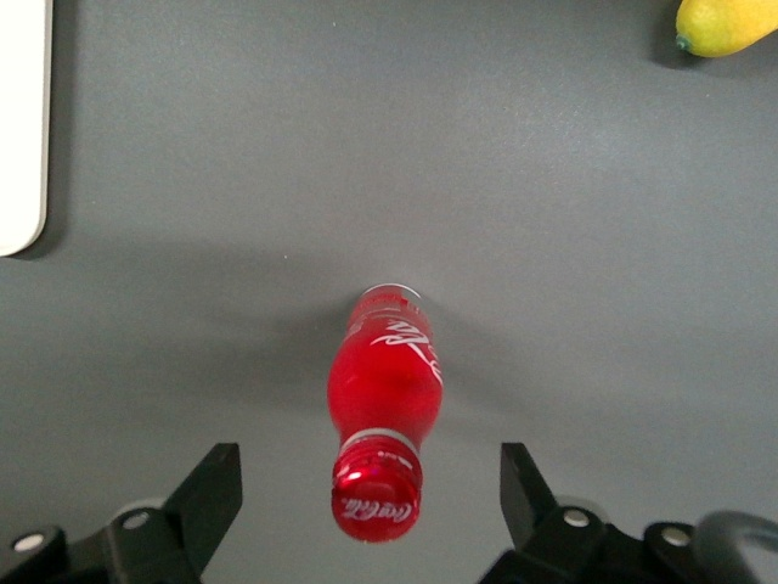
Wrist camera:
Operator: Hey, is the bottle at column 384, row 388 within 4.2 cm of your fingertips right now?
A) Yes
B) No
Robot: A)
